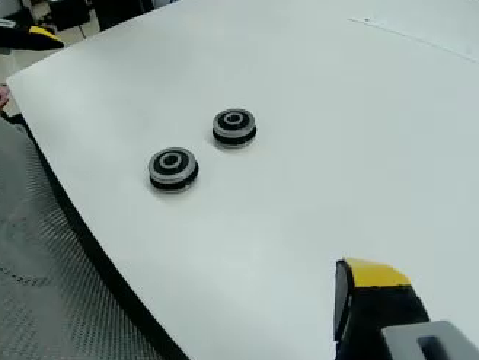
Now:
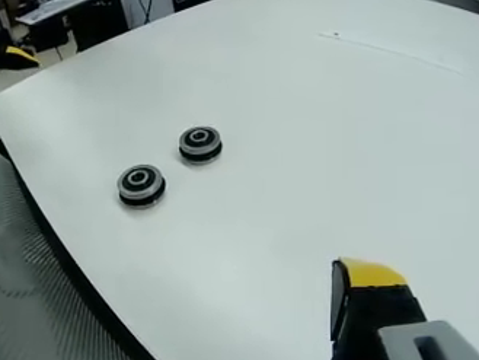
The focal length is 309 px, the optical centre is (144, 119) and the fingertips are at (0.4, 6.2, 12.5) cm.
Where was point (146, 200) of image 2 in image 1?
[178, 185]
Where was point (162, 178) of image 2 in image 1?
[195, 162]
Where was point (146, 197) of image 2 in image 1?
[178, 182]
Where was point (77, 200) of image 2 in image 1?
[105, 183]
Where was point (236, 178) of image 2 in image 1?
[268, 164]
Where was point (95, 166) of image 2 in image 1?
[123, 148]
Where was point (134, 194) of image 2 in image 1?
[166, 178]
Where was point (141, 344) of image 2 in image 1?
[168, 335]
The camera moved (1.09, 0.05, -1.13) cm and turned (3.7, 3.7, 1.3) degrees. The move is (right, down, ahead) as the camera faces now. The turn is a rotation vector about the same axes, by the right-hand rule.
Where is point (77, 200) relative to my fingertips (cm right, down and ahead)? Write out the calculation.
In image 1: (105, 183)
Lens distortion: small
With the camera's turn undone = (105, 183) rotated by (-3.7, -3.7, -1.3) degrees = (85, 206)
Shift in x = 85 - 77 = 8 px, too small to triangulate
Depth: about 30.0 cm
Right of the camera: about -6.8 cm
Down from the camera: about 8.2 cm
From the fingertips = (right, down, depth) - fingertips = (-6.8, 8.2, 30.0) - (0.4, 6.2, 12.5) = (-7.2, 2.0, 17.5) cm
Between the fingers? no
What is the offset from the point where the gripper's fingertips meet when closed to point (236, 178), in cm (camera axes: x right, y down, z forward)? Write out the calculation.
In image 1: (268, 164)
Lens distortion: too large to triangulate
Depth: about 27.6 cm
Right of the camera: about 8.6 cm
Down from the camera: about 5.5 cm
From the fingertips = (right, down, depth) - fingertips = (8.6, 5.5, 27.6) - (0.4, 6.2, 12.5) = (8.2, -0.7, 15.1) cm
Between the fingers? no
